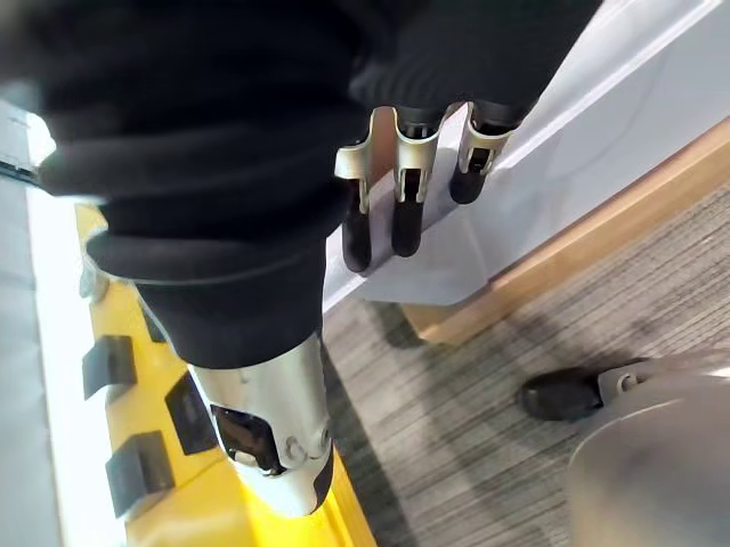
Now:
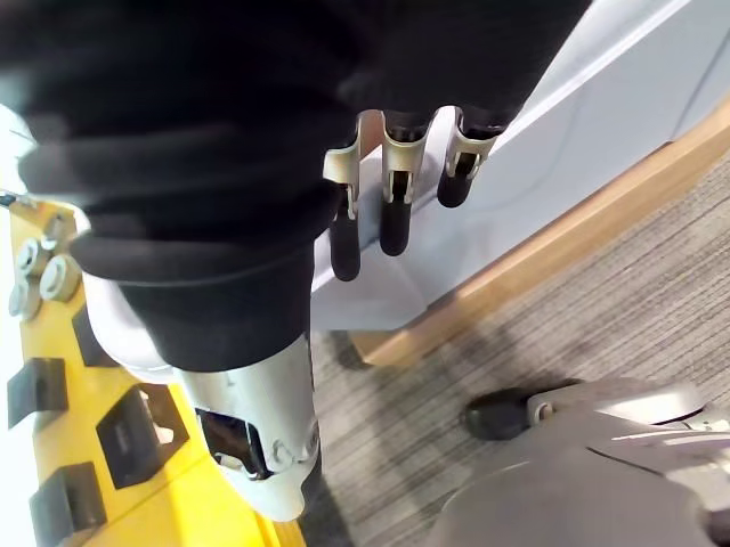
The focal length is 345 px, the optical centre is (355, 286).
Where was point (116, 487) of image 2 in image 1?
[185, 453]
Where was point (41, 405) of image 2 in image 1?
[113, 378]
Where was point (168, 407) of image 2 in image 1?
hidden
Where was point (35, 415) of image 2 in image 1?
[108, 388]
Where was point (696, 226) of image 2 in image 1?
out of view
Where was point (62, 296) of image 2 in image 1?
hidden
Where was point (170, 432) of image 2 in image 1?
hidden
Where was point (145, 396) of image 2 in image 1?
hidden
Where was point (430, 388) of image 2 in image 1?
[483, 366]
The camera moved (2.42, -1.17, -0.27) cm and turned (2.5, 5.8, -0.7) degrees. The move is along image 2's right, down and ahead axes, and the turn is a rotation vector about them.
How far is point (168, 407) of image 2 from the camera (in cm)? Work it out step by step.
Same point in image 1: hidden, so can't triangulate
Depth by eye ≈ 49.0 cm
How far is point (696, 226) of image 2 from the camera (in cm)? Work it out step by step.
Same point in image 1: out of view, so can't triangulate
Depth by eye ≈ 49.7 cm
